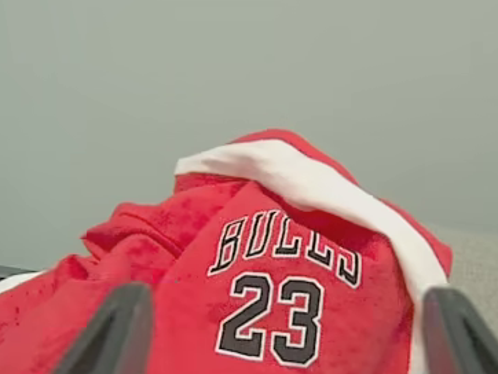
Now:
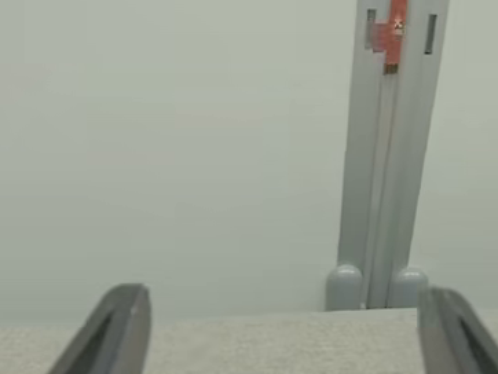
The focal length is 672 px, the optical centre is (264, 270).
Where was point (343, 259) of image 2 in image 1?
out of view
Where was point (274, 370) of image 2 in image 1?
out of view
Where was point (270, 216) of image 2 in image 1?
out of view
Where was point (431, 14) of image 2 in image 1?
out of view
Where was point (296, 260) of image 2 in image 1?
out of view
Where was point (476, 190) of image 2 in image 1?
out of view
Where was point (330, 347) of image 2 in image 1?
out of view
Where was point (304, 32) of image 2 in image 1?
out of view
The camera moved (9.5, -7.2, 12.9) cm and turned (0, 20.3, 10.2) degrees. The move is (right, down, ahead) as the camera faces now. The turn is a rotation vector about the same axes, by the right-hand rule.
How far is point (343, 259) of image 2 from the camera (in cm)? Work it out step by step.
Match in image 1: out of view, so can't triangulate
Depth by eye ~ 72.3 cm
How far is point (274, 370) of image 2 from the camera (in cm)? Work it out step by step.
Match in image 1: out of view, so can't triangulate
Depth by eye ~ 34.8 cm
